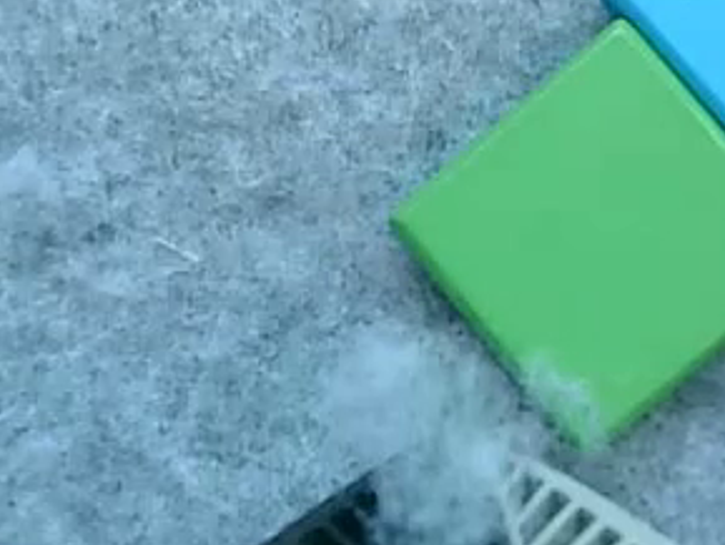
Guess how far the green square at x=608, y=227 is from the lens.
4.7in
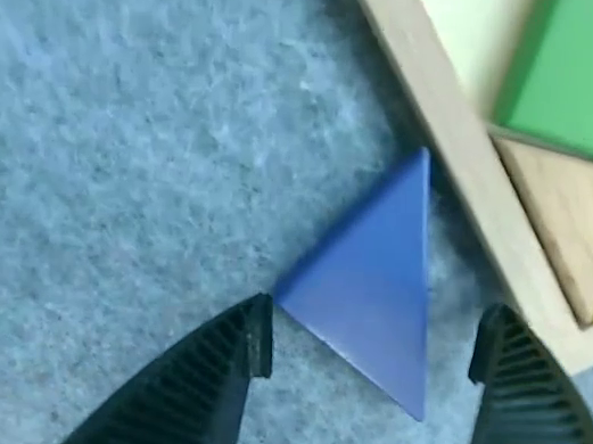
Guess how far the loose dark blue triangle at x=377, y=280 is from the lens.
4.4in
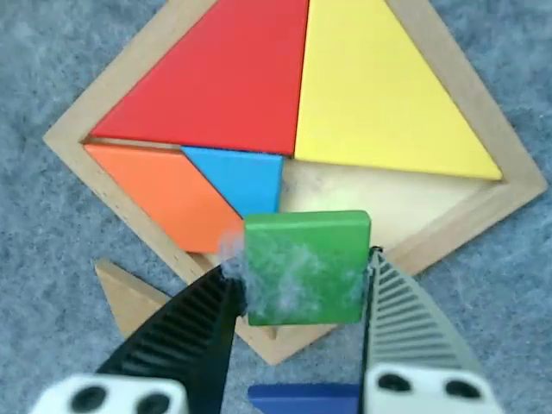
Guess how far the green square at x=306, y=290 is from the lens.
4.6in
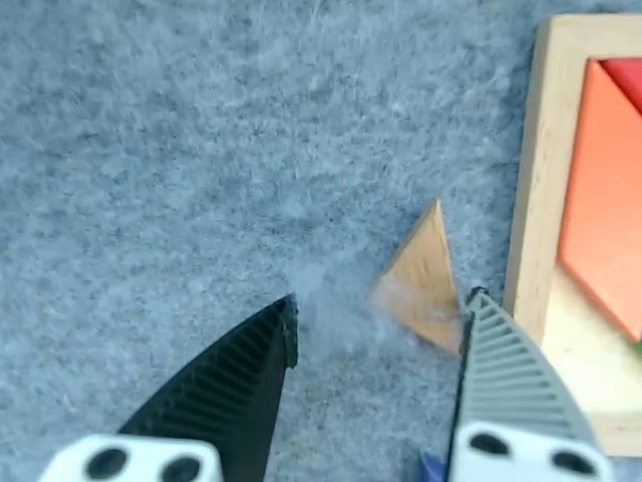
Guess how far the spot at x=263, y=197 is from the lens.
4.9in
